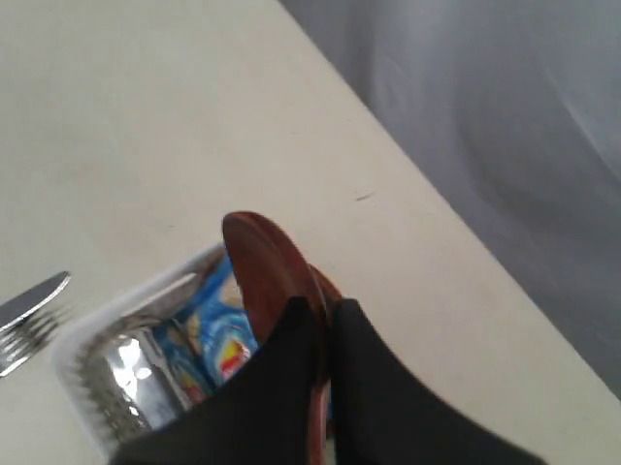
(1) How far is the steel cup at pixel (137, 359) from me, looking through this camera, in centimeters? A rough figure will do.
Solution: About 31 centimeters
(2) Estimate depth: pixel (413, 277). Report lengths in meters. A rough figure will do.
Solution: About 0.45 meters
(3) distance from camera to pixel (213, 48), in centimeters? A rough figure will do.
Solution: About 48 centimeters
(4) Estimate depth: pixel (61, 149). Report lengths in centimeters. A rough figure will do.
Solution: About 40 centimeters
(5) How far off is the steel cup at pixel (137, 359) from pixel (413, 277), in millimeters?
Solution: About 253 millimeters
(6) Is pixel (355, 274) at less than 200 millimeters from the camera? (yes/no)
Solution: No
